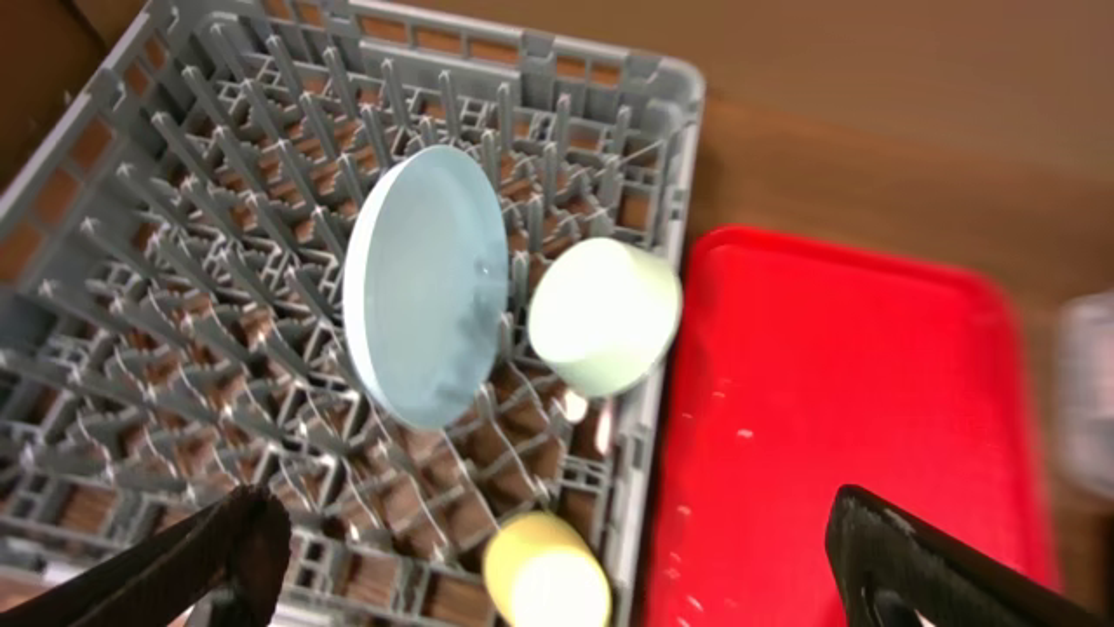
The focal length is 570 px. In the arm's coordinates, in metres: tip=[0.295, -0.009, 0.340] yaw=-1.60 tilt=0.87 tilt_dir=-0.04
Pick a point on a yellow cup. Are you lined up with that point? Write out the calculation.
Yellow cup: pixel (543, 573)
Going straight down, the gripper lands at: (544, 548)
Error right in the image ≈ -0.001 m
Error up in the image ≈ -0.014 m
Image right, in the arm's axes = (cos(yaw), sin(yaw)) = (cos(-1.60), sin(-1.60)) = (-0.029, -1.000)
Image up, in the arm's axes = (-sin(yaw), cos(yaw)) = (1.000, -0.029)
Move = error right × image right + error up × image up = -0.001 × (-0.029, -1.000) + (-0.014) × (1.000, -0.029) = (-0.014, 0.001) m
Target = tip + move = (0.295, -0.009) + (-0.014, 0.001) = (0.281, -0.008) m
Distance to move = √((-0.014)² + 0.001²) = 0.014 m
Lined up (within 0.02 m)? 0.014 < 0.02, so yes
